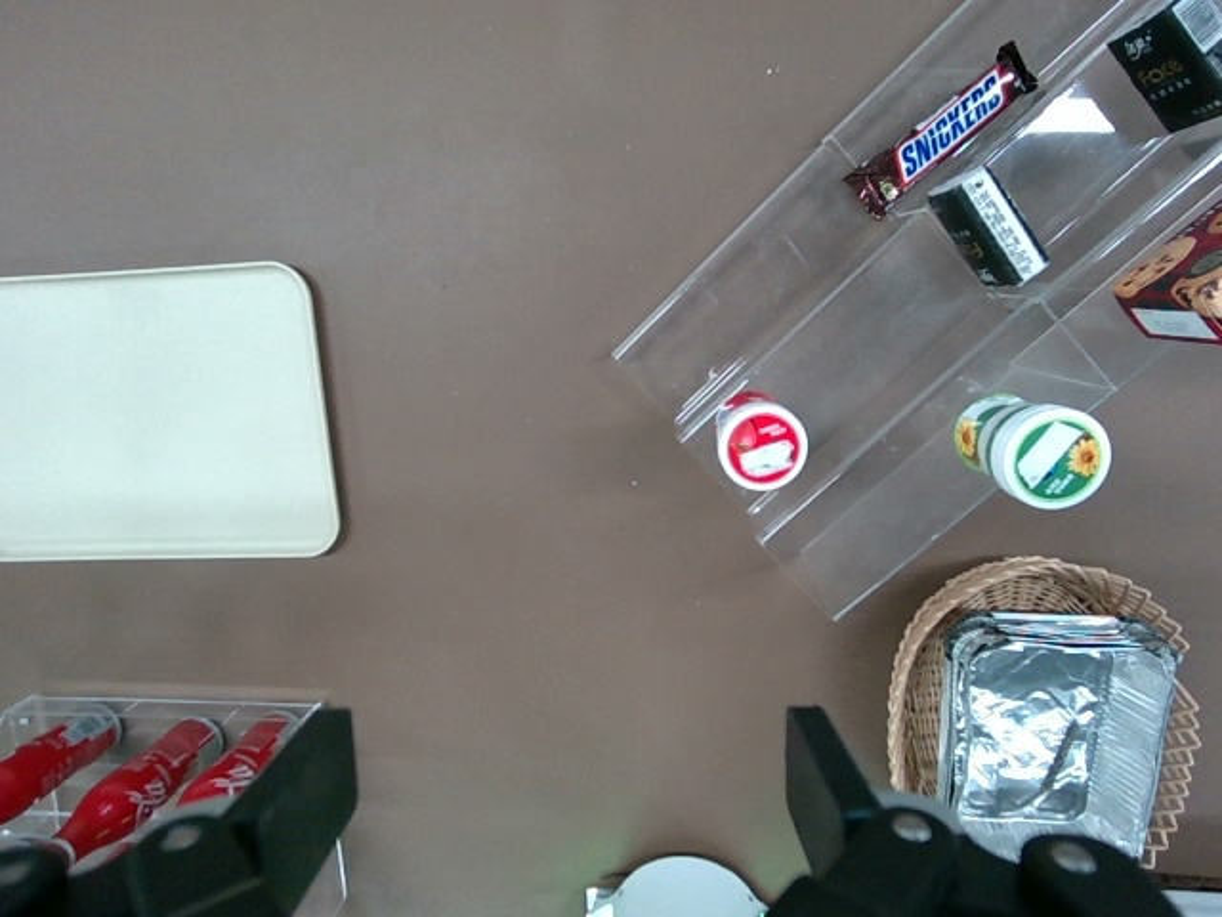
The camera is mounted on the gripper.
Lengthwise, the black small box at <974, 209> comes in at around 6.7 cm.
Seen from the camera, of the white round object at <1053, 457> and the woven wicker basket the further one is the woven wicker basket.
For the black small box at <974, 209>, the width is 3.9 cm.
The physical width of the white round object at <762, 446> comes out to 4.9 cm.
